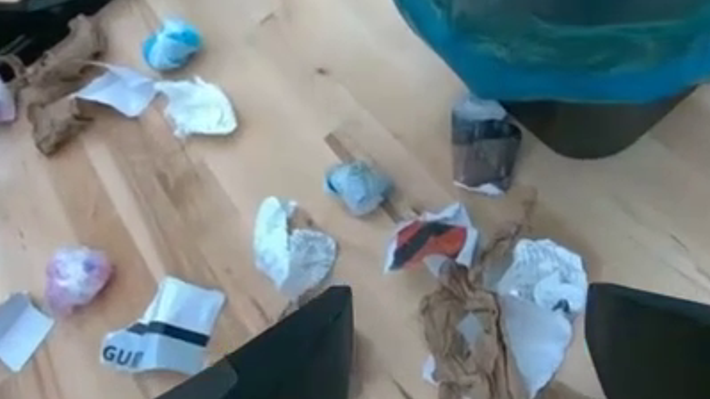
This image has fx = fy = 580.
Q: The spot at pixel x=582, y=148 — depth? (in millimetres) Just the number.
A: 386
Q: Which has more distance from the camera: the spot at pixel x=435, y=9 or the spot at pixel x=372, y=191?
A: spot at pixel x=372, y=191
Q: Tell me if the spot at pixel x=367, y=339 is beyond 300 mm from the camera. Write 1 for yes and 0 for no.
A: 1
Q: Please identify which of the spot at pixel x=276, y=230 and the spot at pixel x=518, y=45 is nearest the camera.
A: spot at pixel x=518, y=45
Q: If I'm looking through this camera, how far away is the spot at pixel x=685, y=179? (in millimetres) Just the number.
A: 367
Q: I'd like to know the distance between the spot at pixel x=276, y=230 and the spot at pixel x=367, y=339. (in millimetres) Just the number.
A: 110
